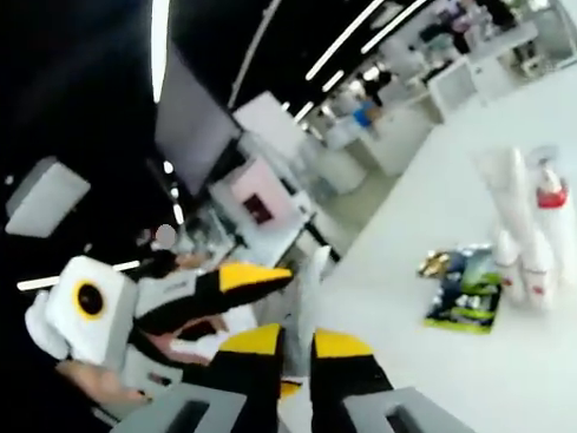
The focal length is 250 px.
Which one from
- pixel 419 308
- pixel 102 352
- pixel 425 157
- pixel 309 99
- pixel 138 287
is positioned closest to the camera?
pixel 102 352

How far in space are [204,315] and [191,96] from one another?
0.649 m

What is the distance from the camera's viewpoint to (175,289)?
0.169 meters

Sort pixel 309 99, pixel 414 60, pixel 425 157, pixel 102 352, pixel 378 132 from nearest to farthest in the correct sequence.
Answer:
1. pixel 102 352
2. pixel 425 157
3. pixel 378 132
4. pixel 414 60
5. pixel 309 99

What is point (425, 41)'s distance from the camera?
11.310 ft

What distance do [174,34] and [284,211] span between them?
2590mm

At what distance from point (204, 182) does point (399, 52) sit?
5.128 metres

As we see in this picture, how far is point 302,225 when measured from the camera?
2.478 feet

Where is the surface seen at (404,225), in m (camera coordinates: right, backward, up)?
(0.288, -0.580, -0.024)

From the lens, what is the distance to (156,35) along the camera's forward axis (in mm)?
1402

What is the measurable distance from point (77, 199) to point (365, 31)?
232.26 inches

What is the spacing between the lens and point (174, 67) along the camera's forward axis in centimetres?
59.2

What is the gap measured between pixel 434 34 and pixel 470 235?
5121 mm

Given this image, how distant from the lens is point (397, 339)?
32.3cm

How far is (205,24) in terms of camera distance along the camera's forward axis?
2150 mm

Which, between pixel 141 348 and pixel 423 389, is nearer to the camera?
pixel 141 348

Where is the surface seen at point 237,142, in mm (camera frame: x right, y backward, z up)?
(-129, -612, 189)

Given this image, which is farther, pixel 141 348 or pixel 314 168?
pixel 314 168

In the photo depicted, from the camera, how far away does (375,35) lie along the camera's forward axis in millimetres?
3996

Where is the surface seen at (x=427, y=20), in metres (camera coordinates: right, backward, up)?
(2.643, -3.098, 3.709)

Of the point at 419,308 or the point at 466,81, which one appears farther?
the point at 466,81

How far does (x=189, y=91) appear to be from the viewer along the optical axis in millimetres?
610

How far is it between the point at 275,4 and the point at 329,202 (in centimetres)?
328.8
